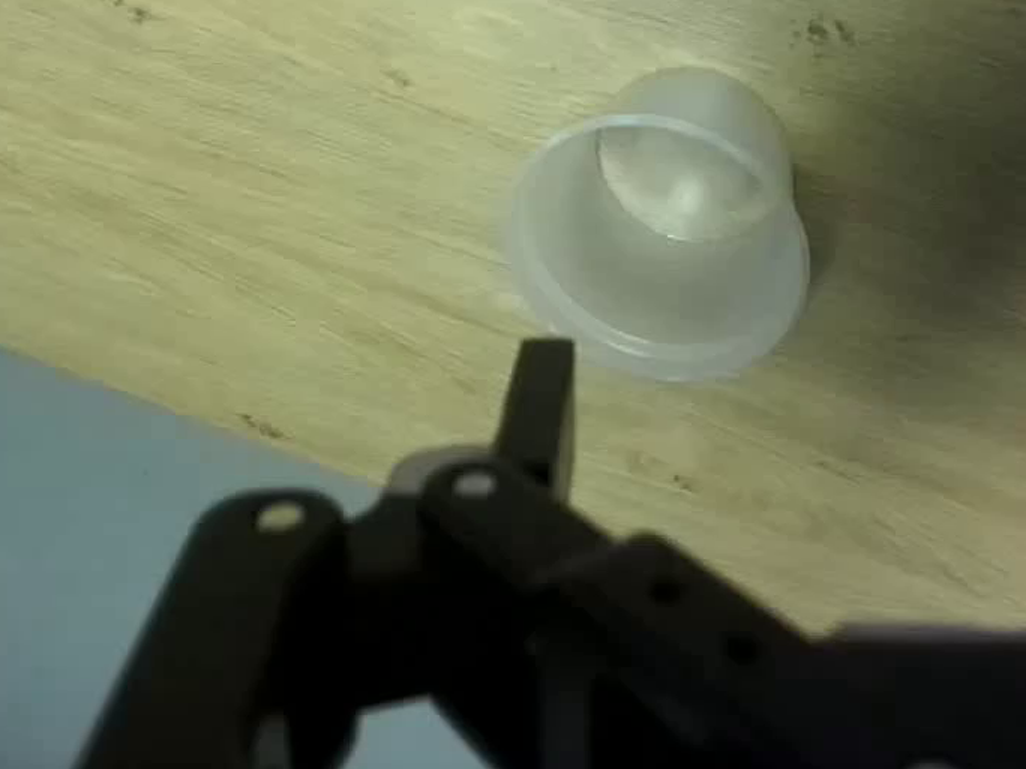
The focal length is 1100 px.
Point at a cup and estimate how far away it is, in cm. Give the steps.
Position in the image: (660, 269)
Opposite edges: (546, 324), (789, 156)
Size in the image = √((789 − 546)² + (324 − 156)²) = 295 px
Real size ≈ 11.7 cm
Distance from the camera = focal length × real size ÷ size in the image = 1100 × 11.7 ÷ 295 = 43.6 cm
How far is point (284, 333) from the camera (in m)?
0.568
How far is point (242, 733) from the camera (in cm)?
8.2
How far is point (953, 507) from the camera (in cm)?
53.1
